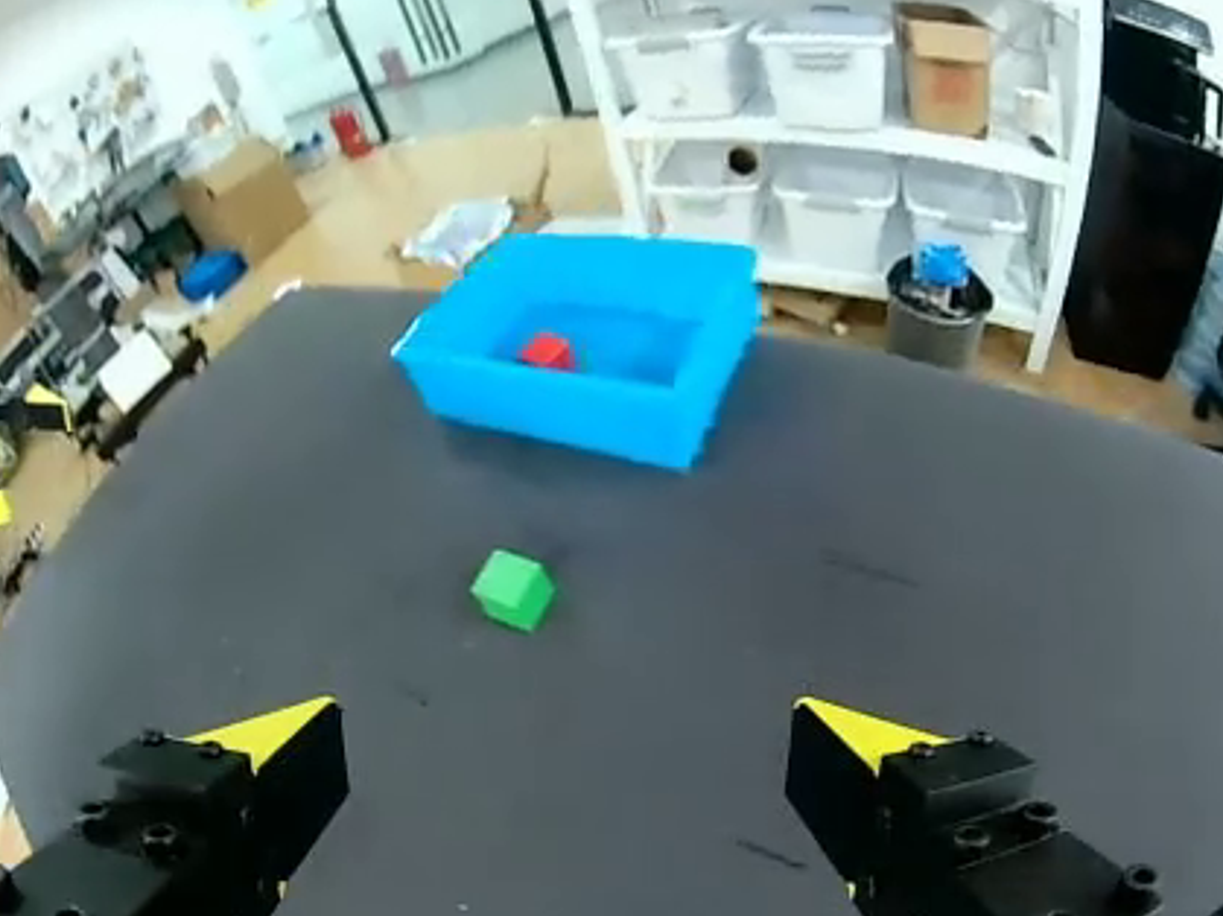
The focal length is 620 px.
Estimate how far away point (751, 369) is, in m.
0.43
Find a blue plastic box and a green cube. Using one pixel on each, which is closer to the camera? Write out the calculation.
Blue plastic box: pixel (658, 316), depth: about 48.8 cm
Green cube: pixel (515, 587), depth: about 32.6 cm
Compare the depths: 32.6 < 48.8
Answer: green cube
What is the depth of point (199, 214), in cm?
267.8
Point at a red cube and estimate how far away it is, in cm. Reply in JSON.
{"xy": [541, 345], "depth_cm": 45.1}
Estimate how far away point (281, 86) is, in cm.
341.0
